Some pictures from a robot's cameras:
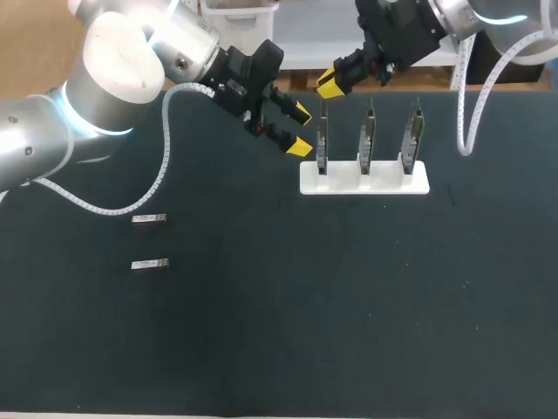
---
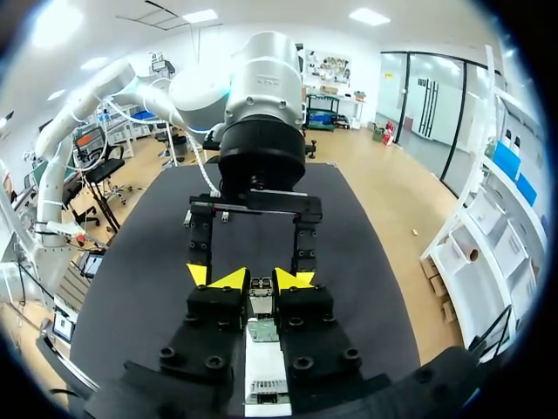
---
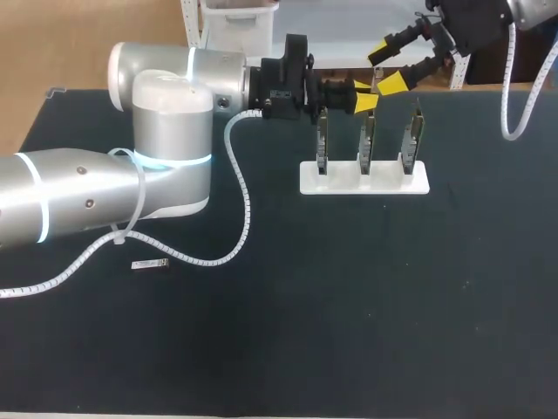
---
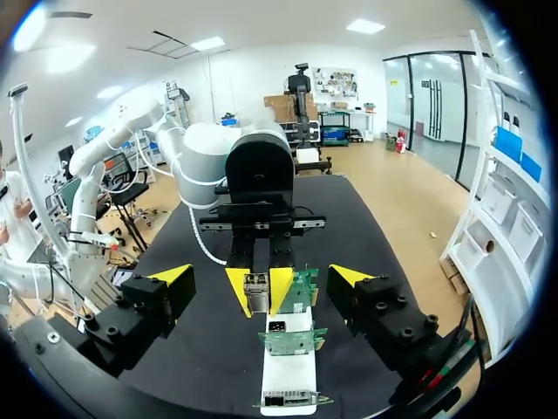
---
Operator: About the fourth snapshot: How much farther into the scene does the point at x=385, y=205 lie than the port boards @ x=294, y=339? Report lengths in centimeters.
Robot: About 154.1 cm further away.
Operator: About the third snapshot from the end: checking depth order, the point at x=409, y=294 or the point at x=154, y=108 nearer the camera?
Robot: The point at x=154, y=108, by the look of it.
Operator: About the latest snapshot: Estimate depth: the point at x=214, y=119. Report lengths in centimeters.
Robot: The point at x=214, y=119 sits about 366.6 cm away.
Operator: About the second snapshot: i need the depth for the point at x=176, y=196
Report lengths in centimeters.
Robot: Roughly 50.5 cm.
